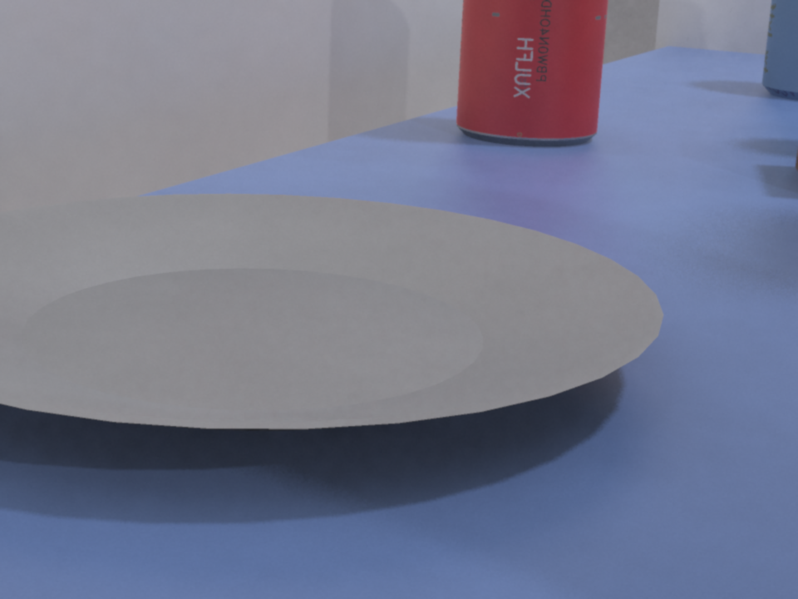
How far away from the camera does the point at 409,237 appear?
1.490ft

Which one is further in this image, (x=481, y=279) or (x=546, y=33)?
(x=546, y=33)

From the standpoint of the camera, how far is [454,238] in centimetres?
45.0

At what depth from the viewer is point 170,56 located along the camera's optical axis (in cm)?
70.0

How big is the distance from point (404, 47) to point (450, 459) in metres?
0.66

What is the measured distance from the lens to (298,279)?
0.43 metres

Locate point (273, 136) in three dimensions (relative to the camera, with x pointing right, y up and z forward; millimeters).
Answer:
(-72, 94, 803)

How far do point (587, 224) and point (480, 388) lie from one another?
23.2cm

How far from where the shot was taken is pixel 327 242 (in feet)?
1.49

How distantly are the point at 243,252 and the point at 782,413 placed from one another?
0.599 feet

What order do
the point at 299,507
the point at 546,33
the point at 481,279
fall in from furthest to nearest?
the point at 546,33
the point at 481,279
the point at 299,507

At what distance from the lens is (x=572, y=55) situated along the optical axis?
690mm

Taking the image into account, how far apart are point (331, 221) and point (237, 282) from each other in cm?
5.3

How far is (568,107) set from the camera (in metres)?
0.70

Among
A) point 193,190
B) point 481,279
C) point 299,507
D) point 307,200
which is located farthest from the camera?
point 193,190

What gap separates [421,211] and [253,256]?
2.39 inches

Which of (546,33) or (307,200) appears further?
(546,33)

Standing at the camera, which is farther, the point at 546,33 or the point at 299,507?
the point at 546,33

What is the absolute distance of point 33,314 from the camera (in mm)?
385

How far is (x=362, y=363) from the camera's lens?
0.36 m

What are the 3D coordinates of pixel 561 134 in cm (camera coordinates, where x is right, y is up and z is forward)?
(8.2, 8.3, 70.0)

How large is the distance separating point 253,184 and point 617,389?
0.868ft

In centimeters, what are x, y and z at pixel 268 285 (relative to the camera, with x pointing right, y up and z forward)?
(-4.0, 0.4, 42.4)
